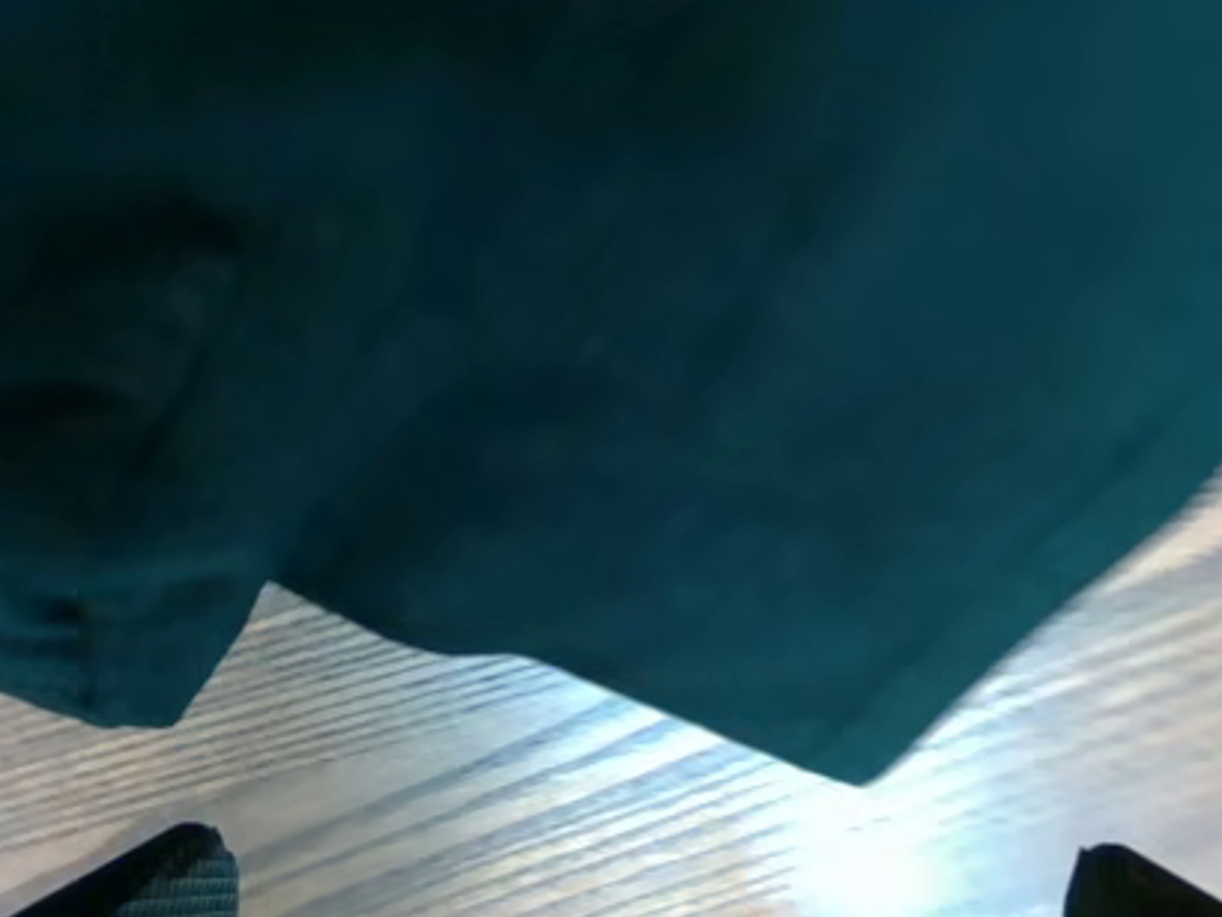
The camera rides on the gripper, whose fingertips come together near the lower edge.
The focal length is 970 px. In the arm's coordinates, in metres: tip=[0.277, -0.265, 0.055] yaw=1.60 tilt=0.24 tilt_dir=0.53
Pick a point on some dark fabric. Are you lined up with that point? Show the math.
Dark fabric: at (673, 339)
Where the gripper would land: (601, 503)
Offset right in the picture ≈ 0.011 m
Offset up in the picture ≈ 0.027 m
Picture right, in the arm's axes = (cos(yaw), sin(yaw)) = (cos(1.60), sin(1.60)) = (-0.029, 1.000)
Picture up, in the arm's axes = (-sin(yaw), cos(yaw)) = (-1.000, -0.029)
Move = offset right × picture right + offset up × picture up = 0.011 × (-0.029, 1.000) + 0.027 × (-1.000, -0.029) = (-0.027, 0.010) m
Goal = tip + move = (0.277, -0.265) + (-0.027, 0.010) = (0.250, -0.255) m
Distance to move = √((-0.027)² + 0.010²) = 0.029 m
Lined up (within 0.02 m)? 0.029 ≥ 0.02, so no
